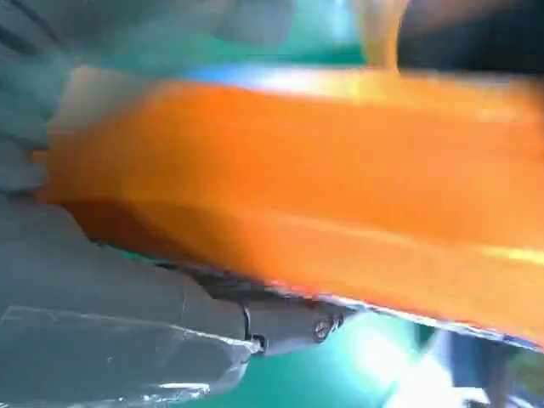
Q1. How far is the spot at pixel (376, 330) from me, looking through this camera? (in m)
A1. 0.498 m.

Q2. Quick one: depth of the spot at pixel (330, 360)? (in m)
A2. 0.437 m.

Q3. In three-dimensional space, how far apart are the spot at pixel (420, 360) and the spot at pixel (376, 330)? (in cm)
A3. 19.7 cm.

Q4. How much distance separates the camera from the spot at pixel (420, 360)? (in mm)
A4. 621 mm.

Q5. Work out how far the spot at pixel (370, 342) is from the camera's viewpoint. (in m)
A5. 0.493 m.

